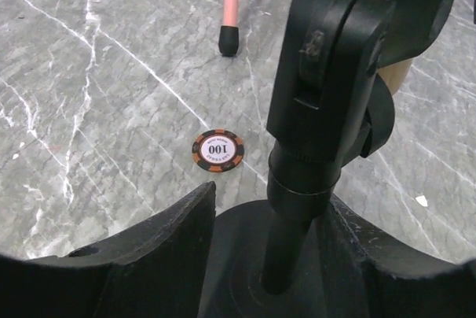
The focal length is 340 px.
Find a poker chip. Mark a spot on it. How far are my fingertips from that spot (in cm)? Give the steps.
Where the fingertips would meet: pixel (264, 192), depth ≈ 14.9 cm
Poker chip: pixel (217, 149), depth ≈ 26.6 cm
Ahead = object depth − fingertip depth = 26.6 − 14.9 = 11.7 cm
Right of the fingertips ≈ -4.1 cm
Down from the fingertips ≈ -1.9 cm
Straight-line distance = √(ahead² + right² + down²) = √(11.7² + (-4.1)² + (-1.9)²) = 12.5 cm
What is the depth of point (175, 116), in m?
0.28
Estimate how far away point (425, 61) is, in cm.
36.9
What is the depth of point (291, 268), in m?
0.16
